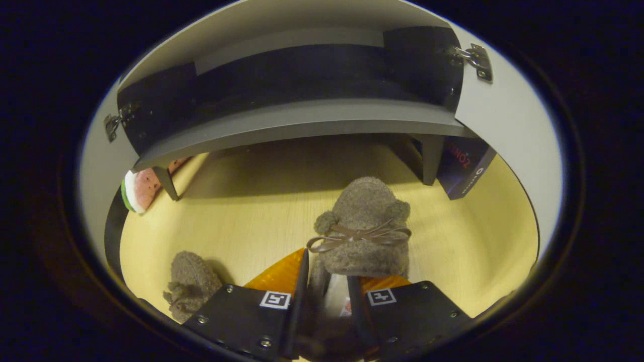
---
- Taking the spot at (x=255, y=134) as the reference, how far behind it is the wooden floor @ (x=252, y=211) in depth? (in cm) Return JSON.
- {"answer_cm": 8.5}
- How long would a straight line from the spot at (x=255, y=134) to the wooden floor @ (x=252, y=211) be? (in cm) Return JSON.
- {"answer_cm": 12.8}
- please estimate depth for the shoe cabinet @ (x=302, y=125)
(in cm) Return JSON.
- {"answer_cm": 11.3}
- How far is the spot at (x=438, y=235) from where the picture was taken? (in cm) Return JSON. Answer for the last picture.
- {"answer_cm": 15.6}
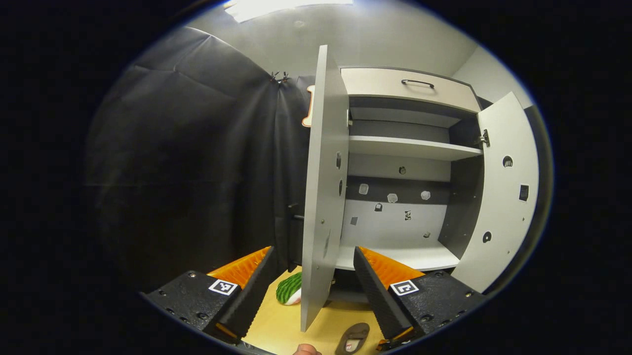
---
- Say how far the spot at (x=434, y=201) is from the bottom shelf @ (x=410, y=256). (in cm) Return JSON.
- {"answer_cm": 26.2}
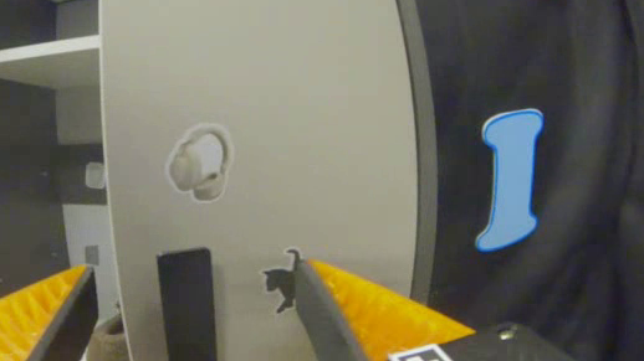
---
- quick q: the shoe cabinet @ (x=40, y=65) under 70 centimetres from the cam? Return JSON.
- {"answer": true}
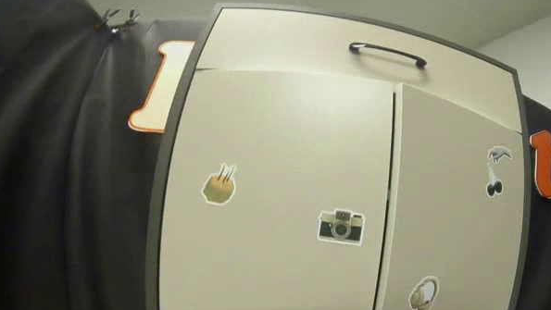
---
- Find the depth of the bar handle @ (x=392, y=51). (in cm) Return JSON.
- {"answer_cm": 36.3}
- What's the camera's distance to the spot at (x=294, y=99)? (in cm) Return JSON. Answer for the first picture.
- {"answer_cm": 16.7}
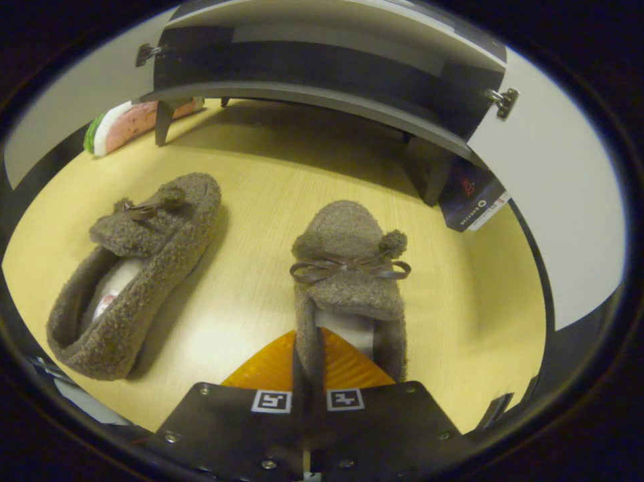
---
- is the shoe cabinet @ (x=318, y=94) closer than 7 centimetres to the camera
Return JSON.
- {"answer": false}
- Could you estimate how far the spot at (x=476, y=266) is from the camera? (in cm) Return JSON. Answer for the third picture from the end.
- {"answer_cm": 82.6}
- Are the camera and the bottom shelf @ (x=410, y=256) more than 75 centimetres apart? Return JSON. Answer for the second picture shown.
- {"answer": false}
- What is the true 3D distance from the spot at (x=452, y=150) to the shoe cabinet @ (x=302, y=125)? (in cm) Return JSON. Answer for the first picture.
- {"answer_cm": 21.2}
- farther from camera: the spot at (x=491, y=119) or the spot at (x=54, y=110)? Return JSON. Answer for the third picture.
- {"answer": "spot at (x=491, y=119)"}
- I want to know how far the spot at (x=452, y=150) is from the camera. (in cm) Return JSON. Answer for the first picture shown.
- {"answer_cm": 17.4}
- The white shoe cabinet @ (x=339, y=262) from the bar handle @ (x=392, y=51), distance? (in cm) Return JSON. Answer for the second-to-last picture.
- {"answer_cm": 31.6}
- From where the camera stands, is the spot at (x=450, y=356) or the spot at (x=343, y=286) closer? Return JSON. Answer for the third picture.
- {"answer": "spot at (x=450, y=356)"}
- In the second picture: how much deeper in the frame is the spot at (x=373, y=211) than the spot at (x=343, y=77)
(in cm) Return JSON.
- {"answer_cm": 16.8}
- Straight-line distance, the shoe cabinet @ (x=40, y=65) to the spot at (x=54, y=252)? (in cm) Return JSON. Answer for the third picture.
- {"answer_cm": 36.6}
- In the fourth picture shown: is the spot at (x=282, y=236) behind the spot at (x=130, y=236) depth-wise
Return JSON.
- {"answer": false}
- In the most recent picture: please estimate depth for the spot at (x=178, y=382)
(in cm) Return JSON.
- {"answer_cm": 10.0}
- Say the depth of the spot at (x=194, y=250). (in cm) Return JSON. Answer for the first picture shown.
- {"answer_cm": 15.2}
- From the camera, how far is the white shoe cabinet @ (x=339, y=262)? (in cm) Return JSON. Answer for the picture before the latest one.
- {"answer_cm": 26.3}
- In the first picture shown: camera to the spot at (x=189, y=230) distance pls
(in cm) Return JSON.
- {"answer_cm": 17.4}
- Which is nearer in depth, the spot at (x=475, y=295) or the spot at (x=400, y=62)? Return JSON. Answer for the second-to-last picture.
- {"answer": "spot at (x=475, y=295)"}
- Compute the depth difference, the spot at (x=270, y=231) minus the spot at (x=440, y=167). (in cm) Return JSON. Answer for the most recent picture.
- {"answer_cm": -5.1}
